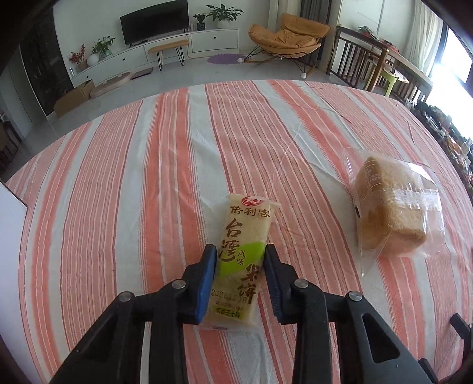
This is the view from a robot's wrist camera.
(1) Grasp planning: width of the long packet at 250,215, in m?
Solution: approx. 0.028m
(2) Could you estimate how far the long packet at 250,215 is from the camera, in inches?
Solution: approx. 4.9in
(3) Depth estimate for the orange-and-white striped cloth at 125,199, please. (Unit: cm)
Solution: approx. 14.9cm
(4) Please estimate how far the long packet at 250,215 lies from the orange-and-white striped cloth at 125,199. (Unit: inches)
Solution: approx. 4.7in
